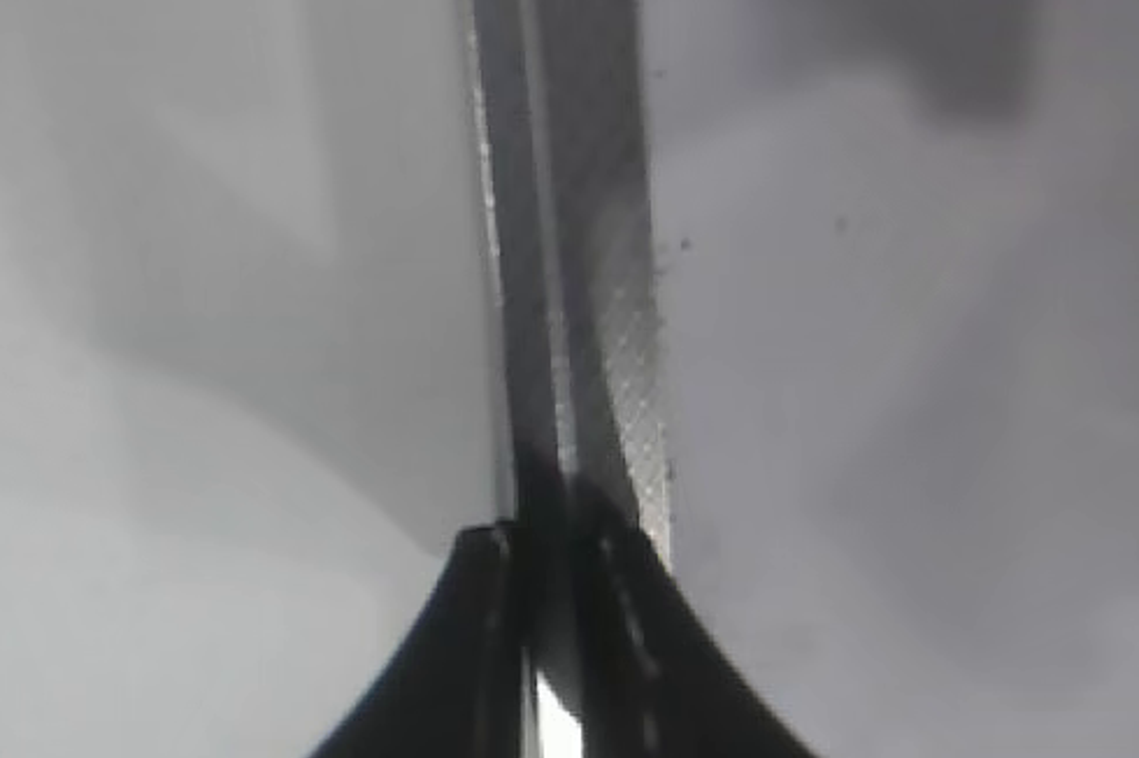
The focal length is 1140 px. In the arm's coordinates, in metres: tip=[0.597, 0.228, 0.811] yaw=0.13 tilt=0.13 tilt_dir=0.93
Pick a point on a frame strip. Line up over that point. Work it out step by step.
Frame strip: at (577, 208)
Where the gripper would land: (534, 527)
Error right in the picture ≈ 0.004 m
Error up in the picture ≈ 0.042 m
Picture right, in the arm's axes = (cos(yaw), sin(yaw)) = (cos(0.13), sin(0.13)) = (0.992, 0.130)
Picture up, in the arm's axes = (-sin(yaw), cos(yaw)) = (-0.130, 0.992)
Move = error right × picture right + error up × picture up = 0.004 × (0.992, 0.130) + 0.042 × (-0.130, 0.992) = (-0.001, 0.042) m
Goal = tip + move = (0.597, 0.228) + (-0.001, 0.042) = (0.596, 0.270) m
Distance to move = √((-0.001)² + 0.042²) = 0.042 m
Lined up to begin with (within 0.02 m)? 0.042 ≥ 0.02, so no
